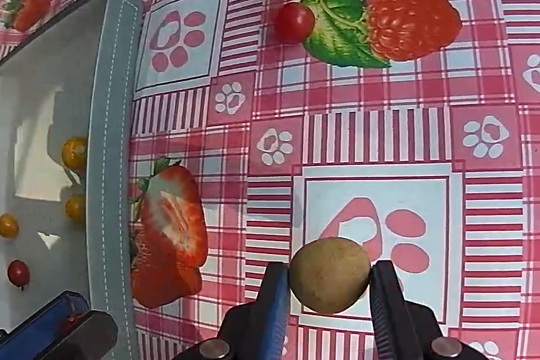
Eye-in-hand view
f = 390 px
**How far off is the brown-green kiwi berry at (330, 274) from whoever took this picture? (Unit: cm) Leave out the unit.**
11.1

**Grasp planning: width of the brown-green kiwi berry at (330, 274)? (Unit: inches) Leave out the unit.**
0.9

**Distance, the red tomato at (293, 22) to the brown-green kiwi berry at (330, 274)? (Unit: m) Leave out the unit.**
0.123

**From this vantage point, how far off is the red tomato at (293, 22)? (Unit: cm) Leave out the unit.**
17.7

